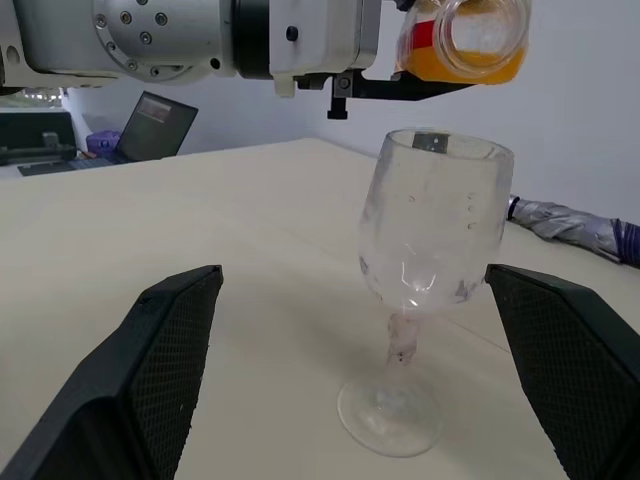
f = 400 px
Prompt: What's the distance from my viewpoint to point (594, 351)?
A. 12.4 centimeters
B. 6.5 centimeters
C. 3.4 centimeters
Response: B

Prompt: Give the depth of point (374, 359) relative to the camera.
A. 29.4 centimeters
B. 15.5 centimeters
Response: A

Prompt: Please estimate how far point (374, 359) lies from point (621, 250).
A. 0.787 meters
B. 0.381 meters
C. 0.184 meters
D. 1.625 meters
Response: B

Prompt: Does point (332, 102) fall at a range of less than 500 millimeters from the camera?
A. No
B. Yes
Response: B

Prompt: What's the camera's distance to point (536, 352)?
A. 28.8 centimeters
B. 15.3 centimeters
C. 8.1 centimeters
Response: C

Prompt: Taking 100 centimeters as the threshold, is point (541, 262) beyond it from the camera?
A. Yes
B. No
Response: B

